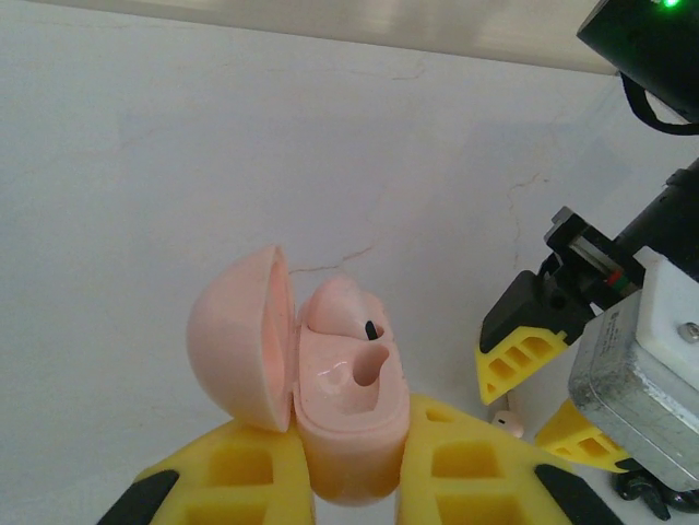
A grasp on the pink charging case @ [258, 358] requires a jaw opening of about 4.3 cm.
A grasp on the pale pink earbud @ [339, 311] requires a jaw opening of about 1.3 cm.
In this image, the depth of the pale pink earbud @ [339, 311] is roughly 8.9 cm.
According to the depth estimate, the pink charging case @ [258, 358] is 6.4 cm from the camera.
